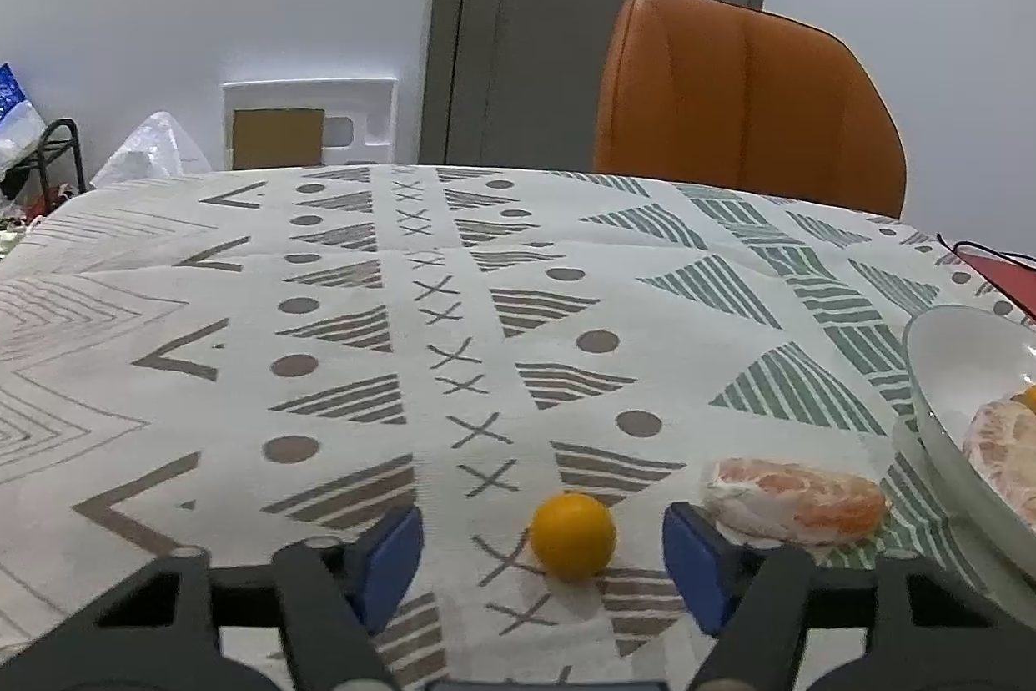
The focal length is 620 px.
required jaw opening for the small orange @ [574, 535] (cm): 2.5
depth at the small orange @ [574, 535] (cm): 16.7
